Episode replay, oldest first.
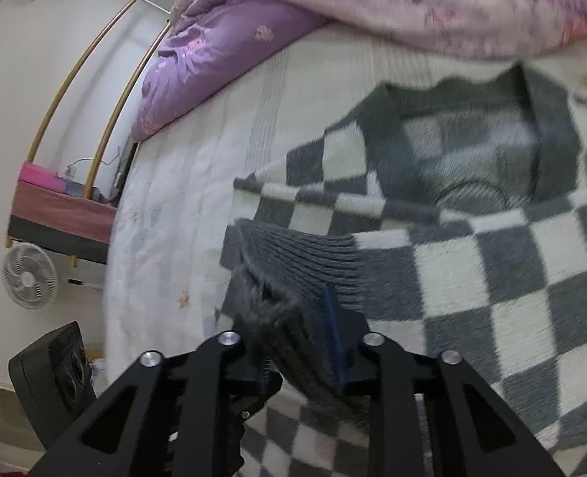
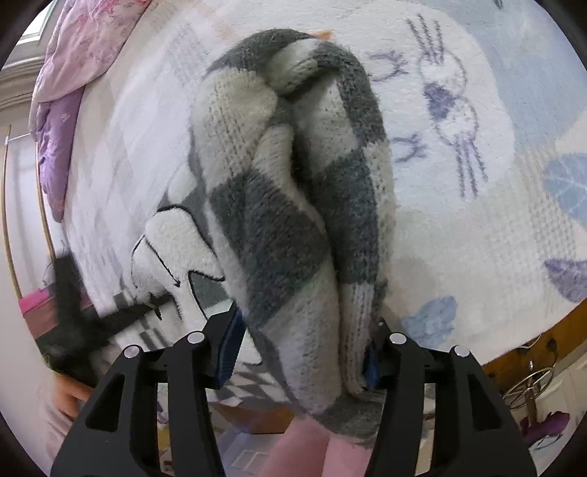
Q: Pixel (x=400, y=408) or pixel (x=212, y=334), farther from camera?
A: pixel (x=212, y=334)
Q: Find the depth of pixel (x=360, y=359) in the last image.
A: about 7.9 cm
